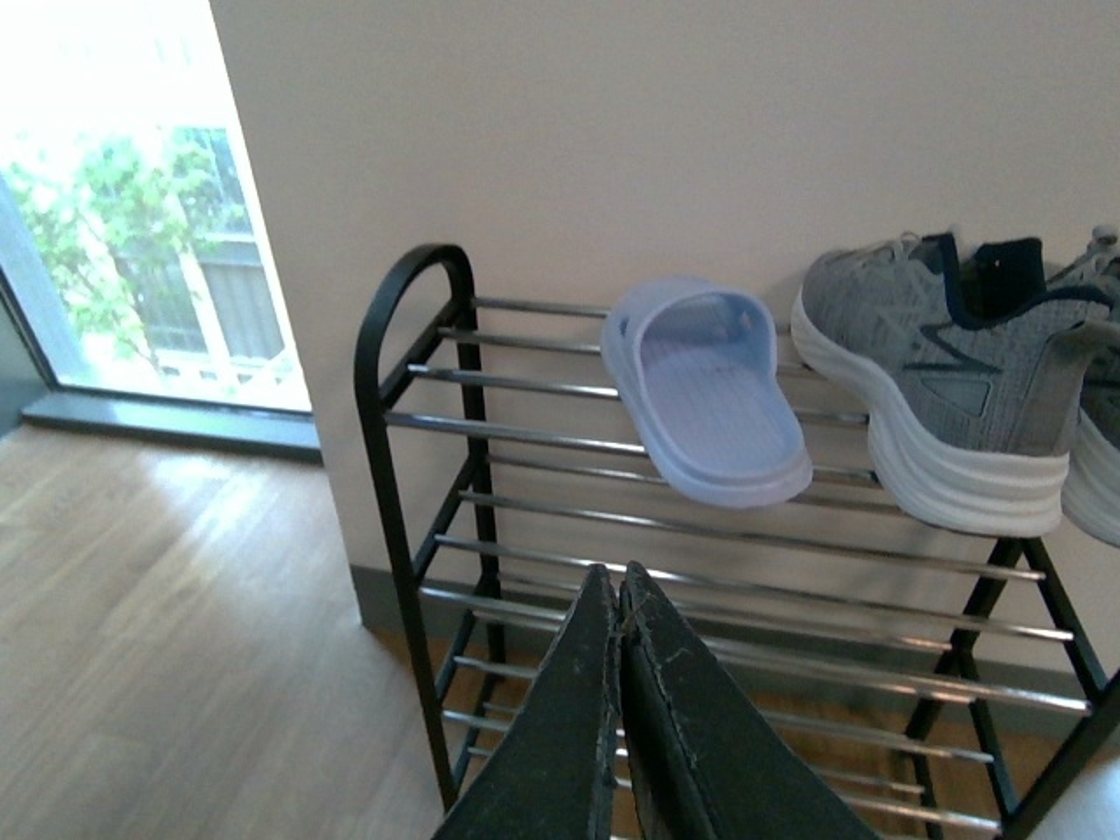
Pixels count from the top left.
proximity winner the shoe @ (966,357) vs the slipper @ (690,345) ... The shoe
object width the slipper @ (690,345) ... 3.5 inches
